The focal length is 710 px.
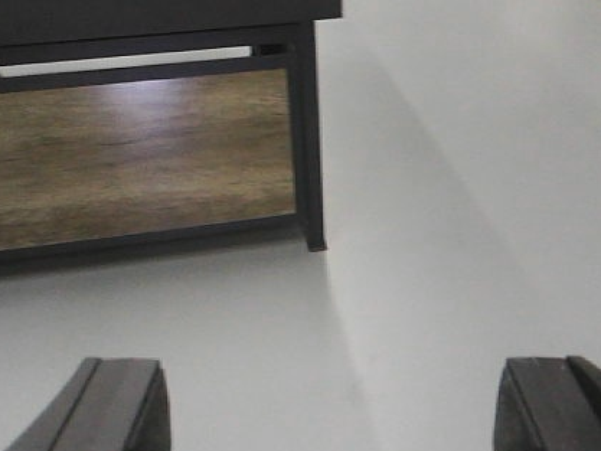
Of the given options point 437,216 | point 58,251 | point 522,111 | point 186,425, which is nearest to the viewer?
point 186,425

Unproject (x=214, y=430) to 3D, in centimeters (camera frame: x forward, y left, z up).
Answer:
(137.7, 16.5, -39.3)

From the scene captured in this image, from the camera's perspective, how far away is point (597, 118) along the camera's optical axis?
95.11 inches

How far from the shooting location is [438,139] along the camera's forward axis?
2.329 meters

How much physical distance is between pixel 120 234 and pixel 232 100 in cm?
43.3

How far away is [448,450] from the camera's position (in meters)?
1.315

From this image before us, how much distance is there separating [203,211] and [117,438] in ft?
5.331

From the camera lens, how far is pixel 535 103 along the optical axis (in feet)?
8.315

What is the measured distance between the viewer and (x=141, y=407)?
11.7 cm

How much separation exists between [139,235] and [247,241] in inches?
11.68

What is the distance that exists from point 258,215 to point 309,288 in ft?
0.725

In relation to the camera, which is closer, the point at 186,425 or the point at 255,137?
the point at 186,425

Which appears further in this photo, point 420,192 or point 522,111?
point 522,111

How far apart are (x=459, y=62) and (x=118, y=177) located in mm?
1714

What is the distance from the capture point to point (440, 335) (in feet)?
5.143

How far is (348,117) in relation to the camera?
8.158 ft

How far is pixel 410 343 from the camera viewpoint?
1551 millimetres

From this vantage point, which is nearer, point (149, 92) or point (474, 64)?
point (149, 92)

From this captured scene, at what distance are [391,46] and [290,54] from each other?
159.7cm

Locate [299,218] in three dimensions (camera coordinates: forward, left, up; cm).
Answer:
(178.5, 0.4, 1.8)

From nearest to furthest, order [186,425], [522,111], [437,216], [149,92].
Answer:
[186,425] < [149,92] < [437,216] < [522,111]

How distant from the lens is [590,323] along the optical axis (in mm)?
1583

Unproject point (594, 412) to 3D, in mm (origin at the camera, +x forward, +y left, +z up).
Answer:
(109, -46, -29)
